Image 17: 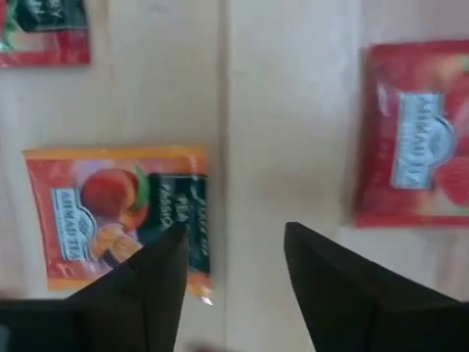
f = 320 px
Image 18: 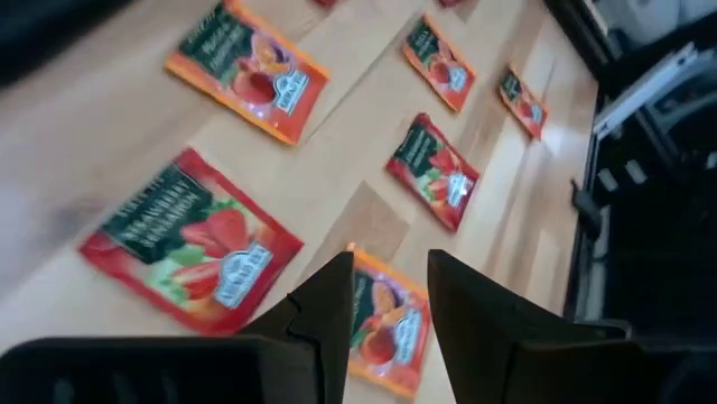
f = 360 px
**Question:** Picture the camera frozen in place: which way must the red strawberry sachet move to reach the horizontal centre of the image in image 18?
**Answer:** right

